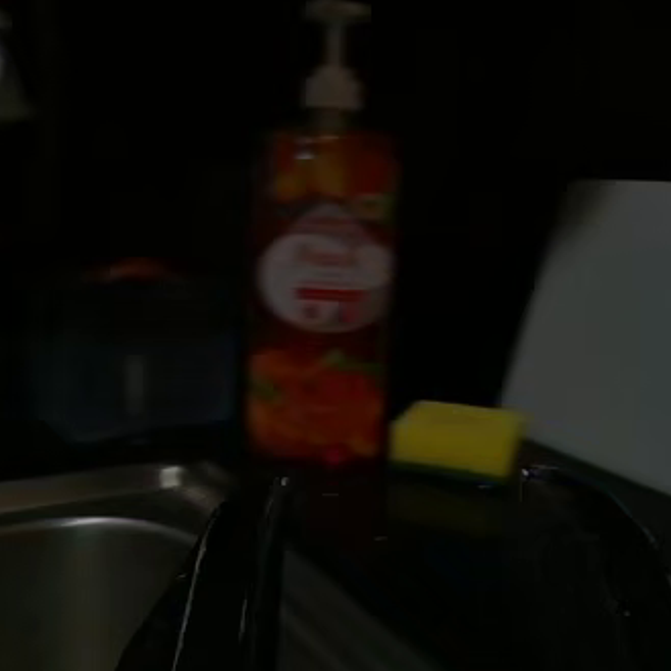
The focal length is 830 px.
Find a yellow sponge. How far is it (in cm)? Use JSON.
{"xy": [453, 439], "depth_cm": 50.2}
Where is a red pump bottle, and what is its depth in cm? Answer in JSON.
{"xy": [325, 306], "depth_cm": 48.8}
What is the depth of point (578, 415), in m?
0.571
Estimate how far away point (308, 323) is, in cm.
49.1
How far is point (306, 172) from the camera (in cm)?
47.2
